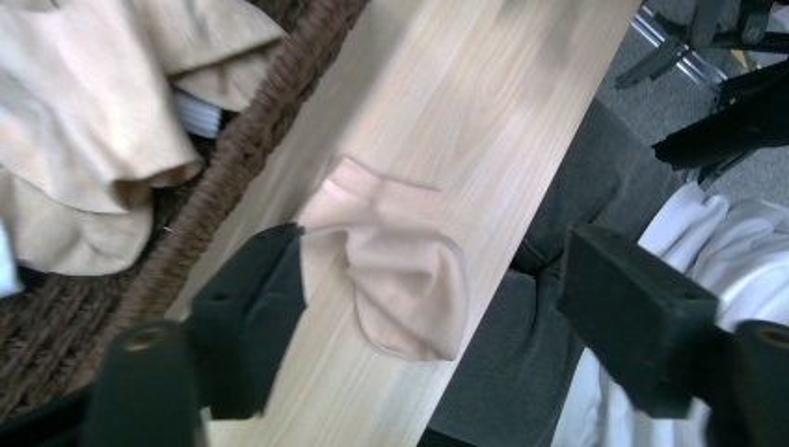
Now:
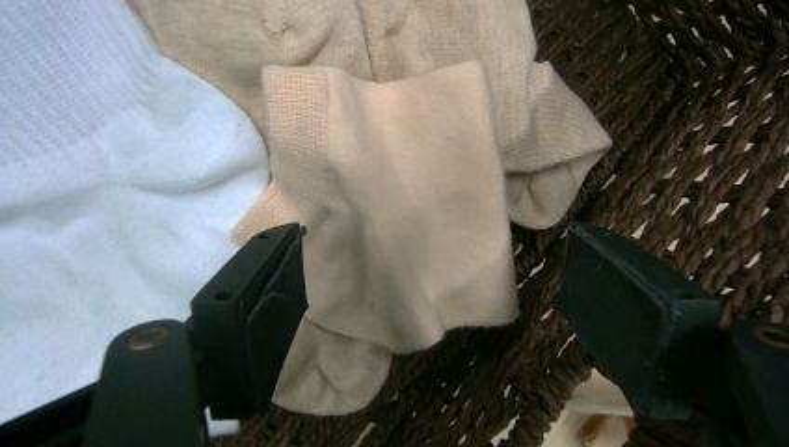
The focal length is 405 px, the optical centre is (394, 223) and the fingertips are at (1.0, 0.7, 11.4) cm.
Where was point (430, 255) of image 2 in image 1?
[111, 128]
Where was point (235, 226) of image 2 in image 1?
out of view
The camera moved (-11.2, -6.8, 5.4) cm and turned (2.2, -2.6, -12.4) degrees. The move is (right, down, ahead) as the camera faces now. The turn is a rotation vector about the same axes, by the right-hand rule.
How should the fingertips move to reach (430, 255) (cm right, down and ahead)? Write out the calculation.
Same point in image 1: (111, 128)
Lens distortion: small
Corrected for the turn = (111, 128) rotated by (-2.2, 2.6, 12.4) degrees = (164, 92)
Parallax in x = 164 - 430 = -266 px
Pixels from centre = 164 - 394 = -230 px
Depth = (focal length * move right - pixels from centre * move ahead) / parallax = (405 * (-11.2) - (-230) * 5.4) / (-266) = (-4536 - (-1242)) / (-266) = -3294 / (-266) = 12.4 cm
Right of the camera = (x - centre x) * depth / focal length = (430 - 394) * 12.4 / 405 = 1.1 cm
Down from the camera = (y - centre y) * depth / focal length = (255 - 223) * 12.4 / 405 = 1.0 cm
Offset = (right, down, depth) - fingertips = (1.1, 1.0, 12.4) - (1.0, 0.7, 11.4) = (0.1, 0.3, 1.0) cm
Between the fingers? maybe
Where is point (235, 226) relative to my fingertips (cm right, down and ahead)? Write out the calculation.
Same point in image 1: out of view, so can't triangulate
Estimated depth ≈ 13.4 cm
Right of the camera = (x - centre x) * depth / focal length = (235 - 394) * 13.4 / 405 = -5.3 cm
Down from the camera = (y - centre y) * depth / focal length = (226 - 223) * 13.4 / 405 = 0.1 cm
Offset = (right, down, depth) - fingertips = (-5.3, 0.1, 13.4) - (1.0, 0.7, 11.4) = (-6.3, -0.6, 2.0) cm
Between the fingers? no
